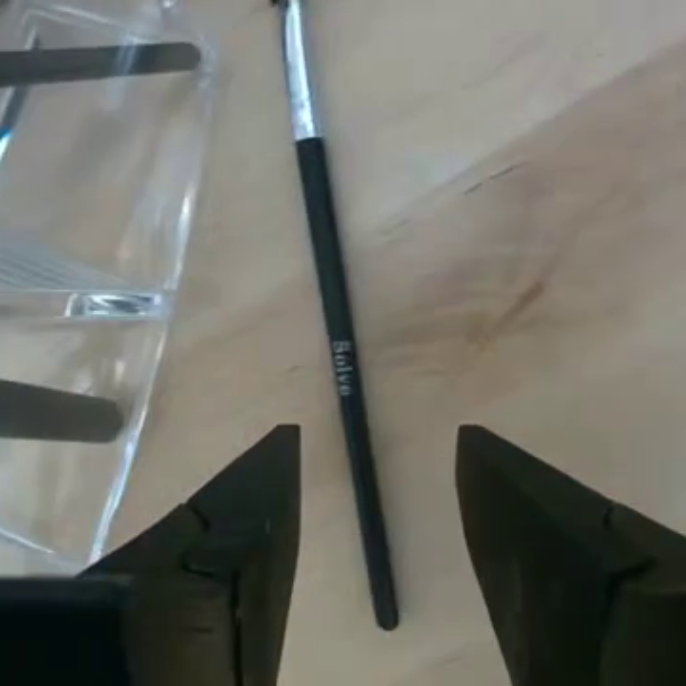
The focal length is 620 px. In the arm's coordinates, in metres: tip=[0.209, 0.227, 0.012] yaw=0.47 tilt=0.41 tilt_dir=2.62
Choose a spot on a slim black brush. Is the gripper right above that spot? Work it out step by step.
Slim black brush: at (332, 326)
Spot straight below the gripper: (396, 439)
Error right in the image ≈ -0.013 m
Error up in the image ≈ 0.023 m
Image right, in the arm's axes = (cos(yaw), sin(yaw)) = (cos(0.47), sin(0.47)) = (0.892, 0.453)
Image up, in the arm's axes = (-sin(yaw), cos(yaw)) = (-0.453, 0.892)
Move = error right * image right + error up * image up = -0.013 * (0.892, 0.453) + 0.023 * (-0.453, 0.892) = (-0.022, 0.015) m
Goal = tip + move = (0.209, 0.227) + (-0.022, 0.015) = (0.187, 0.242) m
Length of the move = sqrt((-0.022)^2 + 0.015^2) = 0.027 m
Lined up (within 0.02 m)? 0.027 >= 0.02, so no
